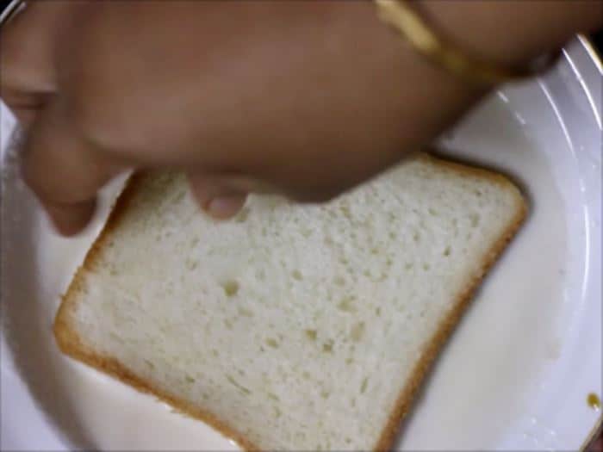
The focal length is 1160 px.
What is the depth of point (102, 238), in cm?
31.1
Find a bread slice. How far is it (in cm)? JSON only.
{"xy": [289, 300], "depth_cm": 31.5}
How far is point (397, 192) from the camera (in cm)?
31.5
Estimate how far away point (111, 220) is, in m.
0.310
